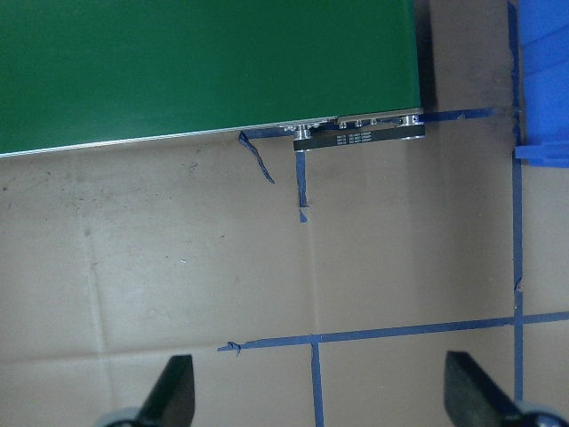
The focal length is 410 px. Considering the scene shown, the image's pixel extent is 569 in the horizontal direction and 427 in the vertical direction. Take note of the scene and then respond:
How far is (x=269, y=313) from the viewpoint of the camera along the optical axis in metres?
0.475

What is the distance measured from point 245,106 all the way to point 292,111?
0.139 feet

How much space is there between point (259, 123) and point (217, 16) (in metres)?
0.100

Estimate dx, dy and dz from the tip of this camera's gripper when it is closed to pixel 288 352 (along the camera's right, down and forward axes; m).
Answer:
(-0.009, 0.104, 0.321)

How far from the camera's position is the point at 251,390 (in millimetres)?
487

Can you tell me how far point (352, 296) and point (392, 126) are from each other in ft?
0.650

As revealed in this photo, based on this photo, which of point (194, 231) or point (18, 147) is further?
point (194, 231)

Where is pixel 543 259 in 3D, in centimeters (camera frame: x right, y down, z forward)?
(29.2, 5.2, 46.8)

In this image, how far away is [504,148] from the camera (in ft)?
1.480

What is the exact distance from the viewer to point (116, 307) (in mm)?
473

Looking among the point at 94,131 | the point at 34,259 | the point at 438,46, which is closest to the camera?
the point at 94,131

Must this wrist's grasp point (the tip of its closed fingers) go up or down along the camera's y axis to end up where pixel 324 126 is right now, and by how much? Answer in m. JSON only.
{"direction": "up", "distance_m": 0.141}

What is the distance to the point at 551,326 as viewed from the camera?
479mm

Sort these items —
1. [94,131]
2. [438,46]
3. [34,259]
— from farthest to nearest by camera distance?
[34,259]
[438,46]
[94,131]

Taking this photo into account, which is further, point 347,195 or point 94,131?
point 347,195

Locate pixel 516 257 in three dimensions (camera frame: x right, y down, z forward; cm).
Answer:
(26.1, 5.0, 46.7)

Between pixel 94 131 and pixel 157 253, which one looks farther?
pixel 157 253

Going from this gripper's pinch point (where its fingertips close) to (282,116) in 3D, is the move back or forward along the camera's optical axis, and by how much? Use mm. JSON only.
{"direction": "forward", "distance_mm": 217}

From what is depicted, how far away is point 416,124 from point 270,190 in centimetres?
16.7

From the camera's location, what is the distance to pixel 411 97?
0.375 m

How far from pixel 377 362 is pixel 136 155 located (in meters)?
0.361

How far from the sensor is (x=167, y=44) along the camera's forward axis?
371mm

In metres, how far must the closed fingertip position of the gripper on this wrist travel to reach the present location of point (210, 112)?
0.275

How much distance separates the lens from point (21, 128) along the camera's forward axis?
1.240 ft

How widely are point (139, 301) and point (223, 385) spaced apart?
0.458 ft

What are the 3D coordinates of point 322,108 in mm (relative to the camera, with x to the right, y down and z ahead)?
(33, -96, 376)

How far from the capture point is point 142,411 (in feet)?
0.367
